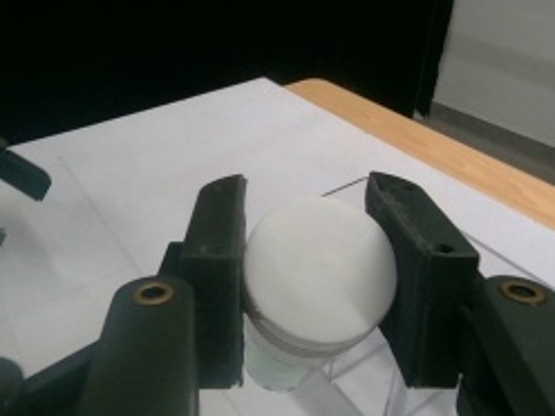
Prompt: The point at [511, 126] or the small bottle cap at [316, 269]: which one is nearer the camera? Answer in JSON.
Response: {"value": "small bottle cap at [316, 269]"}

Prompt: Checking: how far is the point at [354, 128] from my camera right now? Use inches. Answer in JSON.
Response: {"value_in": 22.0}

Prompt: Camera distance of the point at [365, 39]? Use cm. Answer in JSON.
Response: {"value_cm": 140.7}

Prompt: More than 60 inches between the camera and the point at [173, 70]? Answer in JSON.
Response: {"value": false}

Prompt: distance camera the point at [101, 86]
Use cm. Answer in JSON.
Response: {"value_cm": 96.8}

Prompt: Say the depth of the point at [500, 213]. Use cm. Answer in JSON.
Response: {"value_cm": 43.0}

